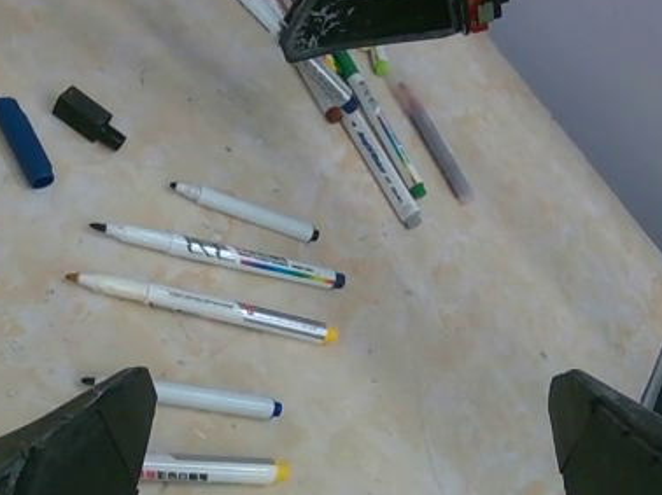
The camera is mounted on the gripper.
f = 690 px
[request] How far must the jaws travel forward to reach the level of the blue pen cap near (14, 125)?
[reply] roughly 6 inches
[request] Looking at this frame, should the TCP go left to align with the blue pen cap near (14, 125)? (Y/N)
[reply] Y
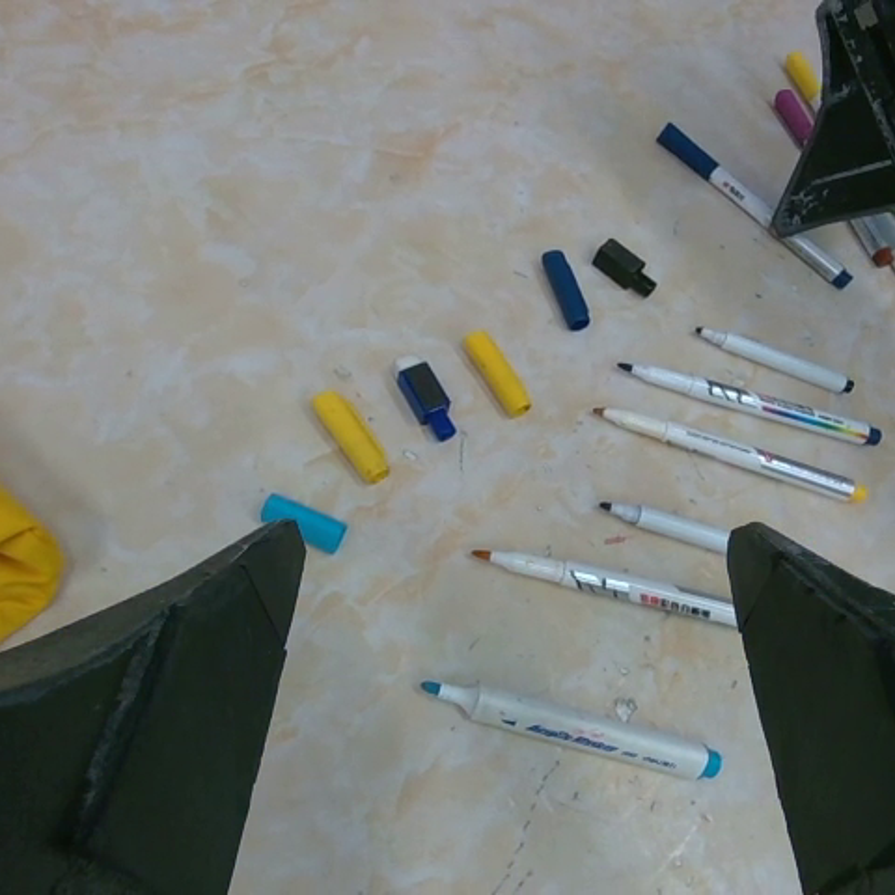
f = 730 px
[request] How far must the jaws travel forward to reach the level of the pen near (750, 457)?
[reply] roughly 5 inches
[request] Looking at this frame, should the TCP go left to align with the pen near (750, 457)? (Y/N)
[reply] N
